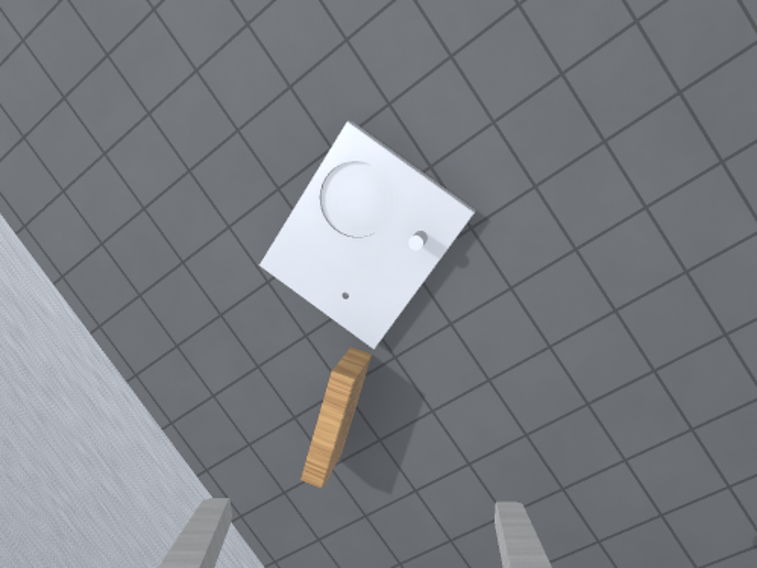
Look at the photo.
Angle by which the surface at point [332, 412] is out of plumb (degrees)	90°
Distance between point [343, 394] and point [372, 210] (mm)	111 millimetres
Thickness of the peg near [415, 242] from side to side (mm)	8 millimetres
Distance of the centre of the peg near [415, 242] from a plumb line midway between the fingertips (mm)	37 millimetres
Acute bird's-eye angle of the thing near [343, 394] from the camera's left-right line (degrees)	74°
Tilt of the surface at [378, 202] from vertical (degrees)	90°
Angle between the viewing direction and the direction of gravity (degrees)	19°
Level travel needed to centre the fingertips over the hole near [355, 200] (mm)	80 millimetres
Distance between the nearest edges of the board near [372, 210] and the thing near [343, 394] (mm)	8 millimetres
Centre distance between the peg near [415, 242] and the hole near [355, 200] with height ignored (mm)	45 millimetres
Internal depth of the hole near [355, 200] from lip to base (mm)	3 millimetres
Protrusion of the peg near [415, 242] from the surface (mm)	18 millimetres
